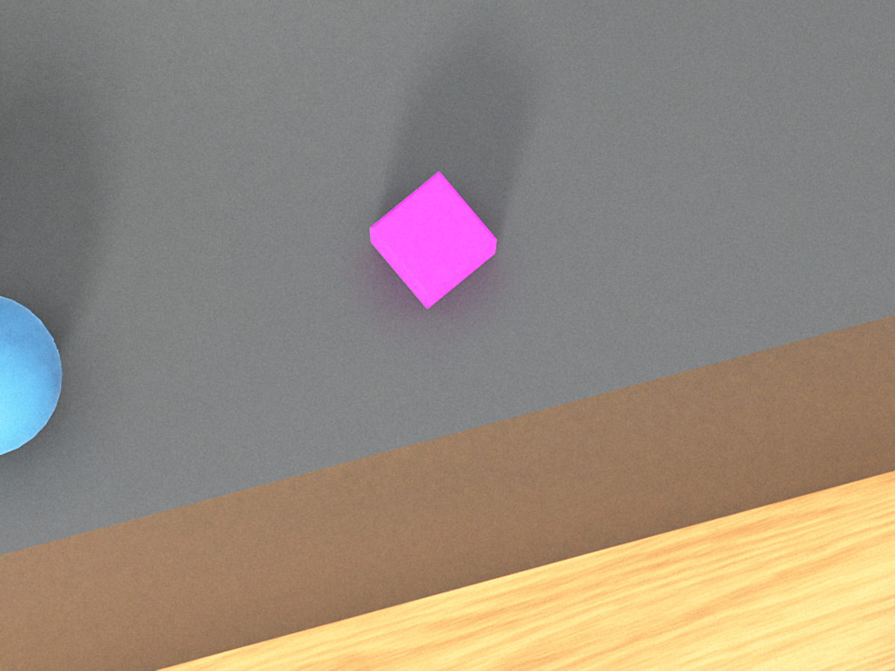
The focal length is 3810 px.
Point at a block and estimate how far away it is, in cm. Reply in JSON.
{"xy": [432, 239], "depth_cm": 92.9}
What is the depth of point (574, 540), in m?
1.37
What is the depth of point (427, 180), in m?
0.93
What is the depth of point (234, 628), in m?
1.35
